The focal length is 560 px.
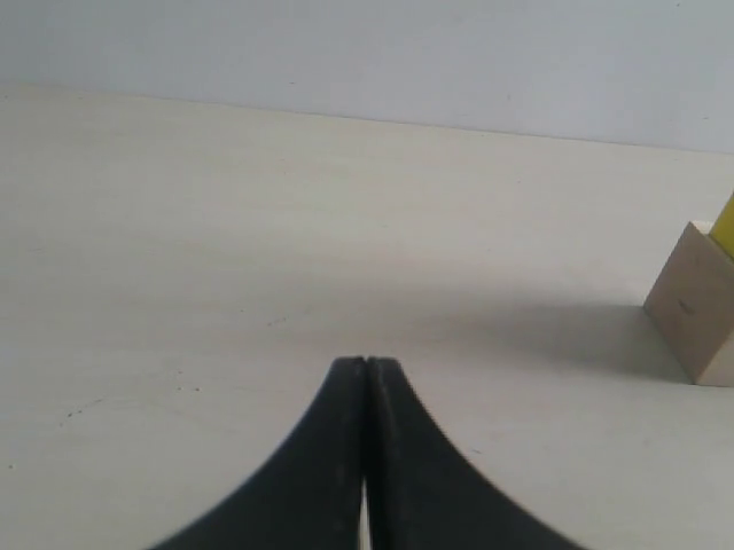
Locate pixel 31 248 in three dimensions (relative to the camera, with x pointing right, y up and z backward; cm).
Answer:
(-23.7, 0.1, -40.6)

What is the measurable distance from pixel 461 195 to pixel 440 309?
177 mm

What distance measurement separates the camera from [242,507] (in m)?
0.066

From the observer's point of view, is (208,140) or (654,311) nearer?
(654,311)

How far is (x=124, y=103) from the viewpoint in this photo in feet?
2.033

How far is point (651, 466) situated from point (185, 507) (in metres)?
0.251

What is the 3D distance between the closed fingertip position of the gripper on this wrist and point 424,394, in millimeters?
231

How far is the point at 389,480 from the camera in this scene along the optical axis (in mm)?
74

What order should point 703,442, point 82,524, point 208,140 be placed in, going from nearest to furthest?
point 82,524 → point 703,442 → point 208,140

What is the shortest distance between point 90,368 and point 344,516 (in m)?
0.307

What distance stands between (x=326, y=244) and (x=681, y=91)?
0.484 m

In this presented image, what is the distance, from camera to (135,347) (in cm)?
34.2

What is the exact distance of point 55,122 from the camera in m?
0.566

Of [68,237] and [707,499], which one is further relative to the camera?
[68,237]

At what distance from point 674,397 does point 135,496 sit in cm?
32.3

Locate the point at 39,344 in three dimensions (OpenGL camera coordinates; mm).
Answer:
(-192, -56, -336)

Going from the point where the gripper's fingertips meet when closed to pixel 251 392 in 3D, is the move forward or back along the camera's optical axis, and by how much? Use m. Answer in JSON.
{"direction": "forward", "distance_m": 0.207}

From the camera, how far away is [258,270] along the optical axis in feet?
1.365

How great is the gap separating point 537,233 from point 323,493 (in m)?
0.471

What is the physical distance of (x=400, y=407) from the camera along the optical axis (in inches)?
3.69

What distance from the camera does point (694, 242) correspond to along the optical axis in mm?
388

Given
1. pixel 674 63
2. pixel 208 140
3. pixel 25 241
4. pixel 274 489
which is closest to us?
pixel 274 489

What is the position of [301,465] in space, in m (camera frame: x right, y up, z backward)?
(-0.009, -0.029, -0.076)

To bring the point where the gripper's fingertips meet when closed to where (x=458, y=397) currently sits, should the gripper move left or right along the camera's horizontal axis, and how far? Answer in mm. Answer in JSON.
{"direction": "right", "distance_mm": 55}

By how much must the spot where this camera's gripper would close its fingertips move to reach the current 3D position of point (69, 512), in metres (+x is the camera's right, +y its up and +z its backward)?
(-0.136, -0.088, -0.140)

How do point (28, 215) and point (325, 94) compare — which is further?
point (325, 94)

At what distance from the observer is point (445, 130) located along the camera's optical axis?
2.212ft
